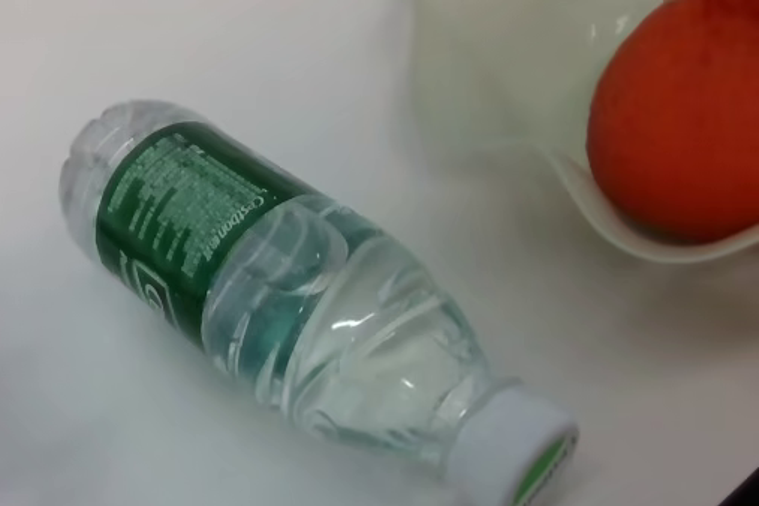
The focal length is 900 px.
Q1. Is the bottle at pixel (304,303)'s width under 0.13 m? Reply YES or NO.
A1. YES

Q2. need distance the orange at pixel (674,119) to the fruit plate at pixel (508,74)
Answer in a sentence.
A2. It comes to 0.089 m.

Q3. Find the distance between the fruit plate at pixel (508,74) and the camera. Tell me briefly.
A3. 0.318 m, roughly.

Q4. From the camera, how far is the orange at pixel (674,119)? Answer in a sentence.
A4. It's 0.240 m away.

